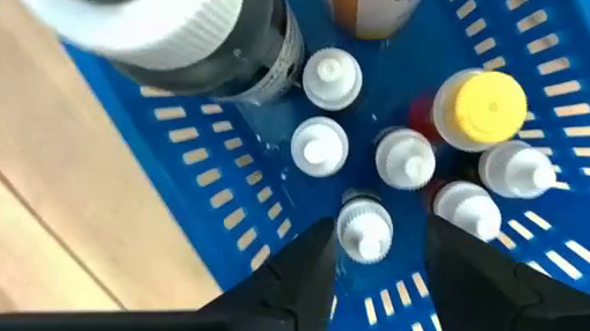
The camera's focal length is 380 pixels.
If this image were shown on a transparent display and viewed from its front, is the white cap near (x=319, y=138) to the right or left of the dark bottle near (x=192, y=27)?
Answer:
right
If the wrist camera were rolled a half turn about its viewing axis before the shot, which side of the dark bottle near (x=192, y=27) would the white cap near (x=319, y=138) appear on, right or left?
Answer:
left
